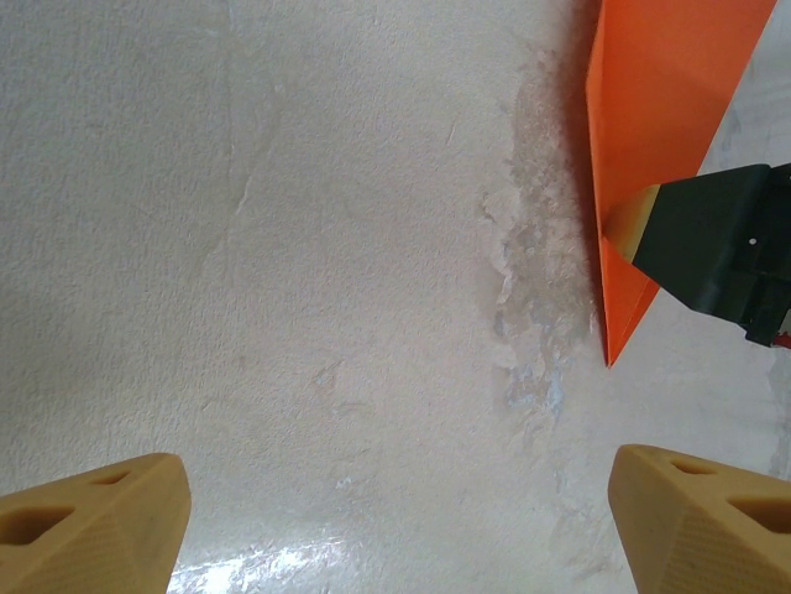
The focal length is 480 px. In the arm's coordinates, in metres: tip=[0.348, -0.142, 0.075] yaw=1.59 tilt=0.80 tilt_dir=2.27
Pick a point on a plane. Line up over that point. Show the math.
Plane: pixel (655, 111)
Where the gripper would land: (267, 414)
Error right in the image: about 0.193 m
Error up in the image: about 0.129 m
Image right, in the arm's axes = (cos(yaw), sin(yaw)) = (cos(1.59), sin(1.59)) = (-0.019, 1.000)
Image up, in the arm's axes = (-sin(yaw), cos(yaw)) = (-1.000, -0.019)
Move = error right * image right + error up * image up = 0.193 * (-0.019, 1.000) + 0.129 * (-1.000, -0.019) = (-0.133, 0.191) m
New position = tip + move = (0.348, -0.142) + (-0.133, 0.191) = (0.215, 0.049) m
Length of the move = sqrt((-0.133)^2 + 0.191^2) = 0.233 m
Lined up before the move (within 0.02 m)? 0.233 >= 0.02, so no
